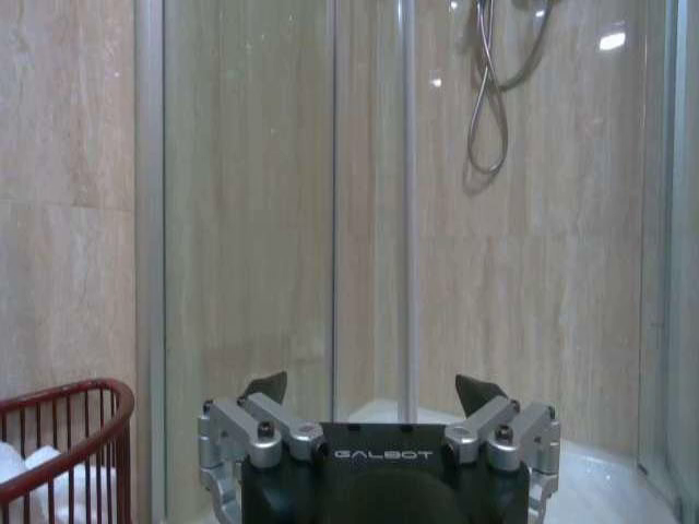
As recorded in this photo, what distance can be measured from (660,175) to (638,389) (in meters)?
0.410

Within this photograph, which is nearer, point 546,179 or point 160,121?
point 160,121

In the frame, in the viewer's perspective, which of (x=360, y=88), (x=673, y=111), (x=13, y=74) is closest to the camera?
(x=13, y=74)

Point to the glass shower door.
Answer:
(251, 218)

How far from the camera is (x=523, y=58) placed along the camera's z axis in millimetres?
1091

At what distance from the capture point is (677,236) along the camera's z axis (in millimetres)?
761

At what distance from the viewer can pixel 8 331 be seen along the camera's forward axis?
1.499 feet

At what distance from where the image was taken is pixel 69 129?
1.664ft

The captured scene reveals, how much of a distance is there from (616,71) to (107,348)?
4.175 ft

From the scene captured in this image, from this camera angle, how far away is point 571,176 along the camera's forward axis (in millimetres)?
1023

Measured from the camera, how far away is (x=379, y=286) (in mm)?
1312

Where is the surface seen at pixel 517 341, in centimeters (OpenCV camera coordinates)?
(48.8, 18.2, 108.8)

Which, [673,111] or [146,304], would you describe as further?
[673,111]

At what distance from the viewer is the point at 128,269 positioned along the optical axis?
1.885ft

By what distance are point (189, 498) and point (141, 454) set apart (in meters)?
0.108

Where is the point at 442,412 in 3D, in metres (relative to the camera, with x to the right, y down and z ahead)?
(0.281, 0.371, 1.170)

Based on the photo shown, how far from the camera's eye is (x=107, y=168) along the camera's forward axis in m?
0.549

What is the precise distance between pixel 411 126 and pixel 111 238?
47.7cm
